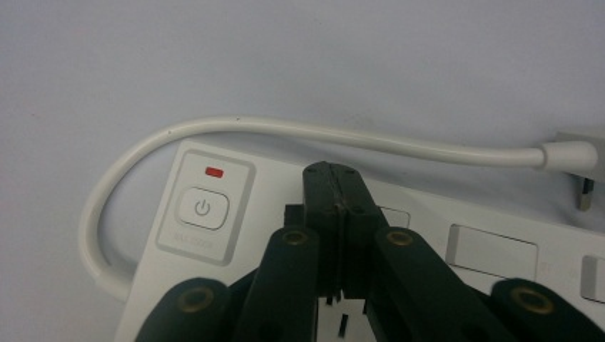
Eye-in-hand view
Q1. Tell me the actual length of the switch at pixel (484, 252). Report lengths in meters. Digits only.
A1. 0.028

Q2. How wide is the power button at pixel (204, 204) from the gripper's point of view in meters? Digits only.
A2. 0.018

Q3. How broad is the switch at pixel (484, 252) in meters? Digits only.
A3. 0.012

